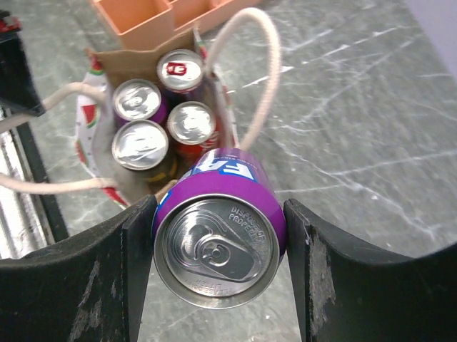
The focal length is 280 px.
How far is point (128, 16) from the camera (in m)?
0.439
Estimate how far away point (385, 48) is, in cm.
51.2
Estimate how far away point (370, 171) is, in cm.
46.2
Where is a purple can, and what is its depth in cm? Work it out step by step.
Pixel: (219, 231)
Endpoints: (175, 186), (270, 280)
Apparent size = sqrt((270 - 175)**2 + (280 - 186)**2) = 134 px
Actual size ~ 6.0 cm
Depth = focal length * actual size / apparent size = 280 * 6.0 / 134 = 12.5 cm
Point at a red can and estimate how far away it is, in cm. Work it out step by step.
Pixel: (193, 125)
Endpoints: (173, 138), (217, 121)
Apparent size = sqrt((217 - 173)**2 + (138 - 121)**2) = 47 px
Actual size ~ 5.5 cm
Depth = focal length * actual size / apparent size = 280 * 5.5 / 47 = 32.8 cm
